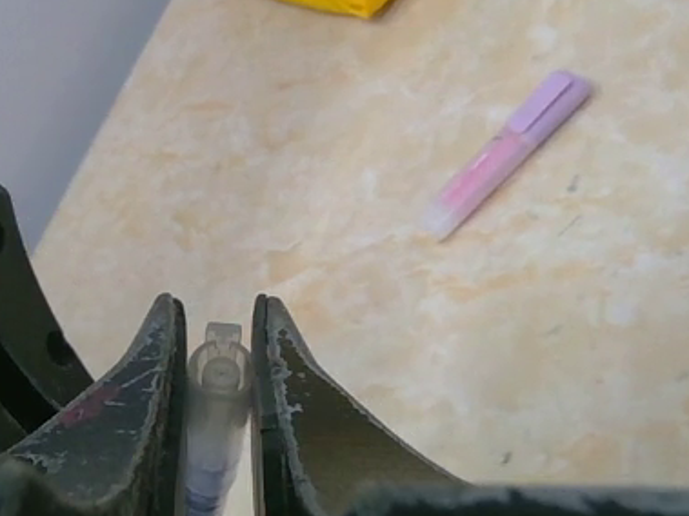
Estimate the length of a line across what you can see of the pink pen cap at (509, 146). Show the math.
Real size ≈ 11.5 cm
Opposite edges: (428, 228), (579, 76)
Size in pixels = √((579 - 428)² + (228 - 76)²) = 214 px
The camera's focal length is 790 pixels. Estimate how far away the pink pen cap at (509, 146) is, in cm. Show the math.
Distance from the camera = focal length × real size / size in pixels = 790 × 11.5 / 214 = 42.5 cm
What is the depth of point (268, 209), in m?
0.557
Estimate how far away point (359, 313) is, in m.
0.455
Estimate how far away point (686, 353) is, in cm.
33.1
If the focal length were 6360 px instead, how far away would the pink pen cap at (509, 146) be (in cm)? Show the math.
Distance from the camera = focal length × real size / size in pixels = 6360 × 11.5 / 214 = 341.8 cm
